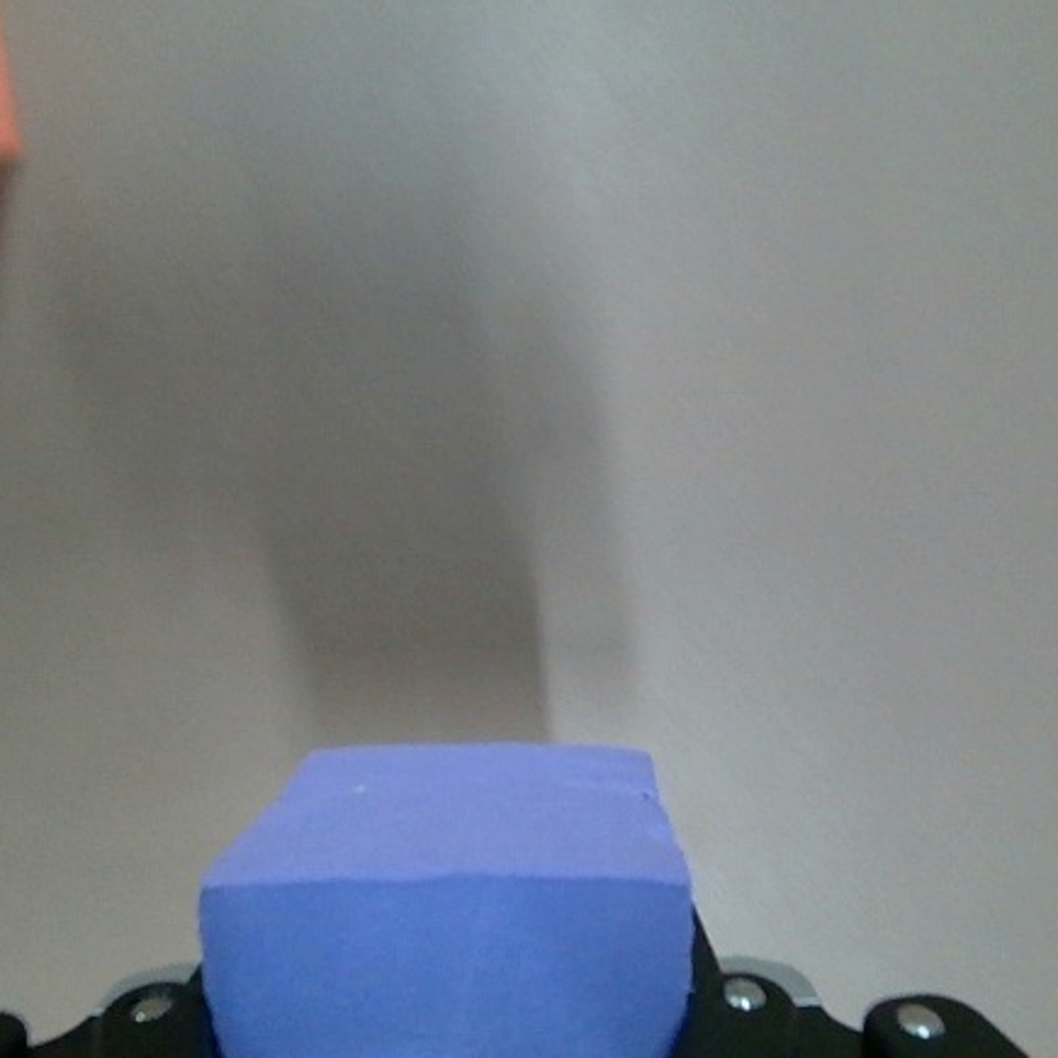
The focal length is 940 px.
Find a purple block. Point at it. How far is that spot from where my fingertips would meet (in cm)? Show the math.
Where the fingertips would meet: at (473, 901), depth ~ 16.4 cm
Purple block: at (446, 937), depth ~ 11.2 cm
Ahead = object depth - fingertip depth = 11.2 - 16.4 = -5.2 cm
Right of the fingertips ~ 0.0 cm
Down from the fingertips ~ -1.5 cm
Distance = sqrt(ahead**2 + right**2 + down**2) = sqrt((-5.2)**2 + 0.0**2 + (-1.5)**2) = 5.4 cm
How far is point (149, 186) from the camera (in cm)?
25.4
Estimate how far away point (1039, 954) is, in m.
0.266
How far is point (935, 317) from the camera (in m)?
0.261
